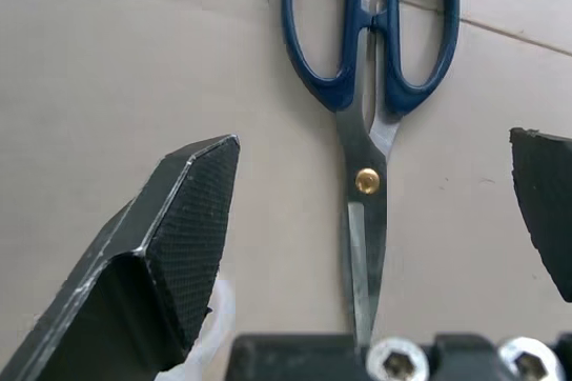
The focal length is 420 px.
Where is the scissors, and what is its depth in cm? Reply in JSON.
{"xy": [365, 146], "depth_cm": 17.8}
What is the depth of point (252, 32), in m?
0.182
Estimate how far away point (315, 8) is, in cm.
18.9
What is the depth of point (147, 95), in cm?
16.5
